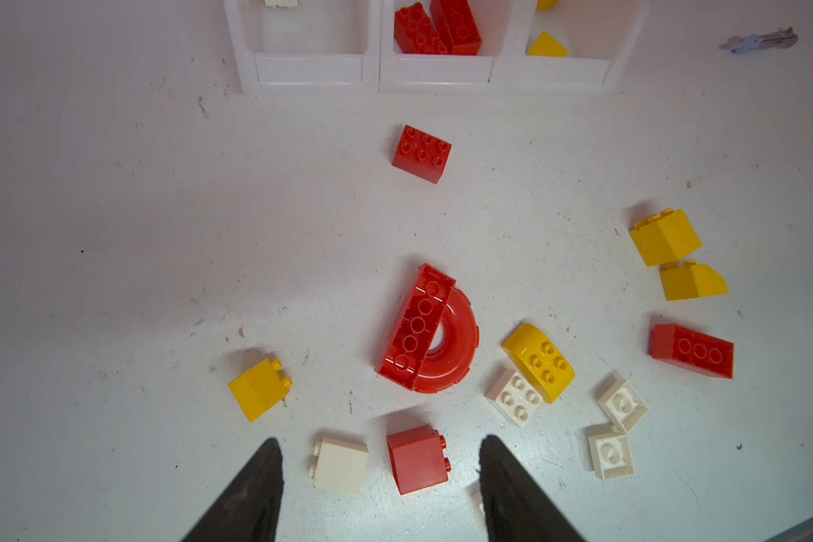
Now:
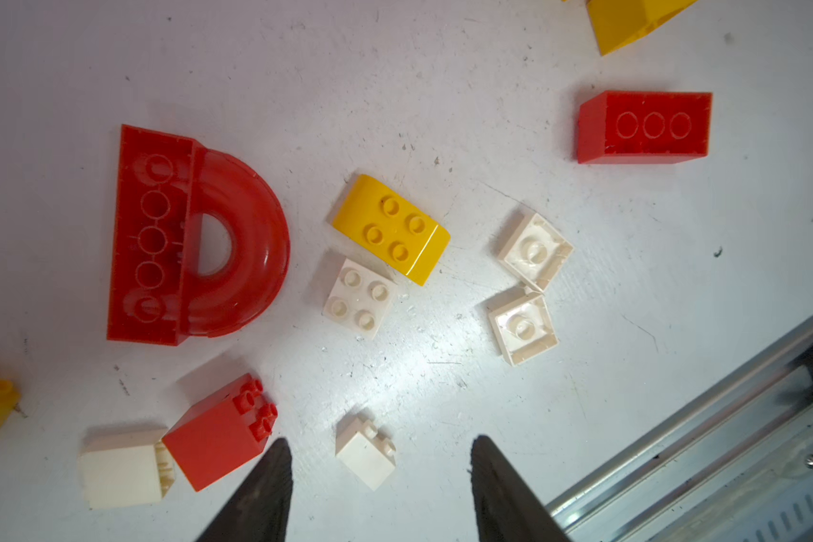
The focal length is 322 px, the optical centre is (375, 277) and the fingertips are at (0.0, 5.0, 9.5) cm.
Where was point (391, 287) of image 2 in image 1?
[538, 397]
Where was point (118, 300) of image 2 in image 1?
[390, 352]
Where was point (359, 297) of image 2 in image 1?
[520, 397]
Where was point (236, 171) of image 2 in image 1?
[461, 301]
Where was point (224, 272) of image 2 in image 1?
[435, 355]
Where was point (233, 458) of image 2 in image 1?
[430, 478]
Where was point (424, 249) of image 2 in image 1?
[561, 380]
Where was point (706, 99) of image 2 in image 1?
[730, 346]
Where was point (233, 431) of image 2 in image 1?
[435, 458]
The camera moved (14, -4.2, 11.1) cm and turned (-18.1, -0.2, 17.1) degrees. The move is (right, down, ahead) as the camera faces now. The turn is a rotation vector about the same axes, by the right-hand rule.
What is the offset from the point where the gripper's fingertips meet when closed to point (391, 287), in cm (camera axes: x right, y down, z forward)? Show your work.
In image 1: (538, 397)
Lens distortion: small
Without the rotation = (538, 397) rotated by (18.1, 0.2, -17.1) degrees = (545, 241)
Shift in x = 545 - 391 = 154 px
Pixels from centre = 545 - 375 = 170 px
Depth = (focal length × move right - pixels from centre × move ahead) / shift = (322 × 14 - 170 × 11.1) / 154 = (4508 - 1887) / 154 = 2621 / 154 = 17.0 cm
Right of the camera = (x - centre x) × depth / focal length = (391 - 375) × 17.0 / 322 = 0.8 cm
Down from the camera = (y - centre y) × depth / focal length = (287 - 277) × 17.0 / 322 = 0.5 cm
From the fingertips = (right, down, depth) - fingertips = (0.8, 0.5, 17.0) - (0.0, 5.0, 9.5) = (0.8, -4.5, 7.5) cm
If I closed now, would that point be between the fingertips? no
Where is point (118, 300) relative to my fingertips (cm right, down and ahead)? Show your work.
In image 1: (390, 352)
Lens distortion: small
Without the rotation = (390, 352) rotated by (18.1, 0.2, -17.1) degrees = (397, 243)
Shift in x = 397 - 118 = 279 px
Pixels from centre = 397 - 375 = 22 px
Depth = (focal length × move right - pixels from centre × move ahead) / shift = (322 × 14 - 22 × 11.1) / 279 = (4508 - 244.2) / 279 = 4263.8 / 279 = 15.3 cm
Right of the camera = (x - centre x) × depth / focal length = (118 - 375) × 15.3 / 322 = -12.2 cm
Down from the camera = (y - centre y) × depth / focal length = (300 - 277) × 15.3 / 322 = 1.1 cm
From the fingertips = (right, down, depth) - fingertips = (-12.2, 1.1, 15.3) - (0.0, 5.0, 9.5) = (-12.2, -3.9, 5.8) cm
If I closed now, would that point be between the fingertips? no
